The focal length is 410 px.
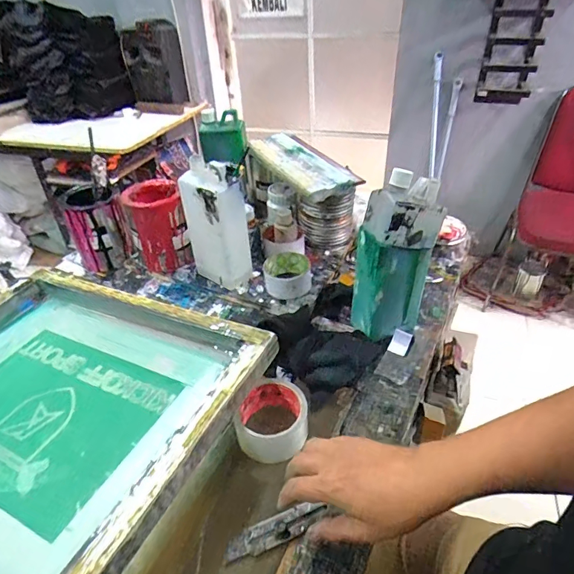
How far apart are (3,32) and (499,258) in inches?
97.08

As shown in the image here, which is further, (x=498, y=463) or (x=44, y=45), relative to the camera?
(x=44, y=45)

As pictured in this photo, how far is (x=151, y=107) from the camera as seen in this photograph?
6.448 ft

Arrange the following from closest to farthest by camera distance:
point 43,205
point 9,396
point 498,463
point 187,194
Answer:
point 498,463 → point 9,396 → point 187,194 → point 43,205

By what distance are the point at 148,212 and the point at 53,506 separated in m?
0.458

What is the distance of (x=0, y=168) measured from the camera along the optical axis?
83.20 inches

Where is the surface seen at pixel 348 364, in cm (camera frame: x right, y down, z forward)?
(9.2, 11.5, 61.7)

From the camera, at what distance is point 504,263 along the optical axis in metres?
1.915

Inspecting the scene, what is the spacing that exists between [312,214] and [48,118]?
73.95 inches

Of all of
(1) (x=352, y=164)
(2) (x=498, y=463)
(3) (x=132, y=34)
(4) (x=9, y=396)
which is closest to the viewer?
(2) (x=498, y=463)

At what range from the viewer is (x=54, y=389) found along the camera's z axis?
0.579m

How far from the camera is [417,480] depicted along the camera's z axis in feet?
1.196

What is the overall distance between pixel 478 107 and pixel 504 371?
117.8 cm

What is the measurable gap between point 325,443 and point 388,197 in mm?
313

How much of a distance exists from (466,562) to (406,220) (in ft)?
1.415

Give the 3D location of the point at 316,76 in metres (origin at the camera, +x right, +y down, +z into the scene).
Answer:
(0.148, -1.066, 2.098)

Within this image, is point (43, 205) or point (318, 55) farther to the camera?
point (43, 205)

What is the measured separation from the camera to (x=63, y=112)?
201.8cm

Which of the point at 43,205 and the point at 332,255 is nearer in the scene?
the point at 332,255

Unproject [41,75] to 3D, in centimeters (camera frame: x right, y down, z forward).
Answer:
(-114.7, -98.9, 193.5)

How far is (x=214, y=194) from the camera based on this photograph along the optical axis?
0.635 m

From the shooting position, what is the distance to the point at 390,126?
212.3 centimetres

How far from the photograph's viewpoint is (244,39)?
221.1 centimetres
